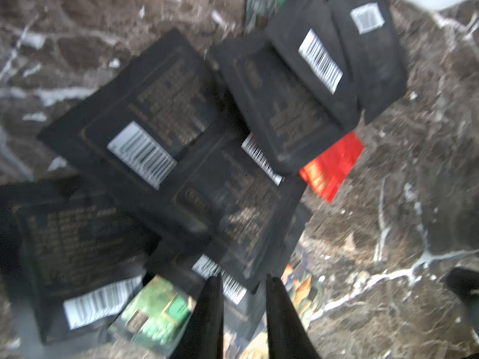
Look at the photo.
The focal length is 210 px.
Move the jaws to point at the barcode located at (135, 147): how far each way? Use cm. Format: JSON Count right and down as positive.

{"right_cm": -5.6, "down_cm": -4.8}

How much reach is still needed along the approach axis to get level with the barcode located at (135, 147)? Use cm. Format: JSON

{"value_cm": 3.5}

